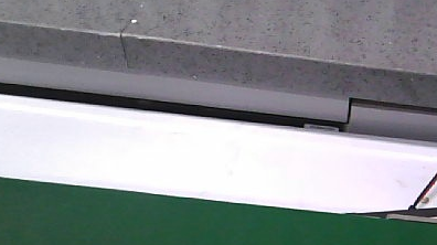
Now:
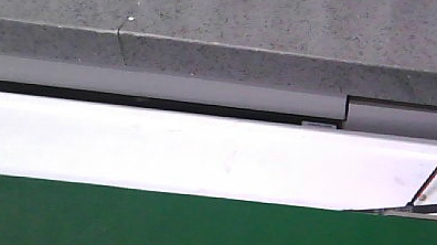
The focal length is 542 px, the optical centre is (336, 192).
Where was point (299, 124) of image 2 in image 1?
[301, 126]
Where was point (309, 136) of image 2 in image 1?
[311, 139]
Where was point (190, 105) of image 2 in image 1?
[192, 107]
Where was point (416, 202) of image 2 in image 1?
[419, 205]
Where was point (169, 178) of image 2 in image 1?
[171, 180]
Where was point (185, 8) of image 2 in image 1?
[188, 10]
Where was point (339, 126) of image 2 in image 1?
[341, 129]
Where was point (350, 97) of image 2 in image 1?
[352, 100]
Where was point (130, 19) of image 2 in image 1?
[133, 21]
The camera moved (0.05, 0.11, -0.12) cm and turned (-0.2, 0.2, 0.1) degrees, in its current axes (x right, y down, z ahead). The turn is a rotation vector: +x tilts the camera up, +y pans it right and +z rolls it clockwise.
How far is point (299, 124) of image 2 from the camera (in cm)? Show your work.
In image 1: (301, 126)
Lens distortion: small
With the camera's turn undone = (301, 126) rotated by (0.2, -0.2, -0.1) degrees = (299, 124)
Shift in x = 299 − 299 = 0 px, too small to triangulate
Depth by eye ≈ 60.4 cm
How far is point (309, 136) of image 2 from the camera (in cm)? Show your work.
In image 1: (311, 139)
Lens distortion: small
With the camera's turn undone = (311, 139) rotated by (0.2, -0.2, -0.1) degrees = (309, 137)
Shift in y = 137 − 136 = 1 px, too small to triangulate
Depth by eye ≈ 58.3 cm
